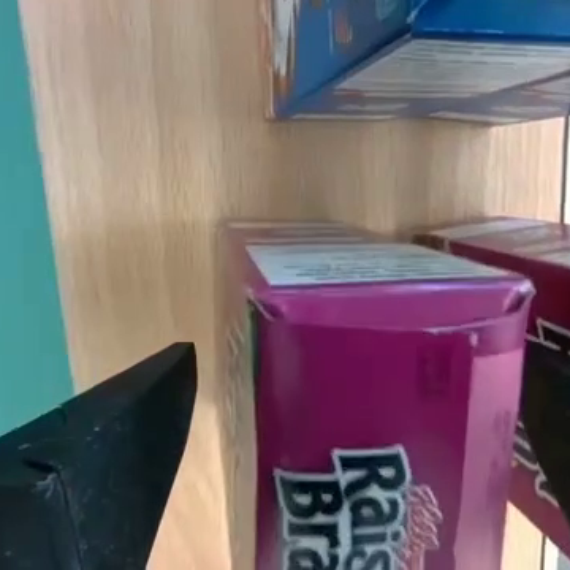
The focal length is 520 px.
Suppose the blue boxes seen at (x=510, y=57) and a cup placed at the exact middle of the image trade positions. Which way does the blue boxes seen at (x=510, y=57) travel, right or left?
left
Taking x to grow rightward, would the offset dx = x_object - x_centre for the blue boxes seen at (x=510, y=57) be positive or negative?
positive
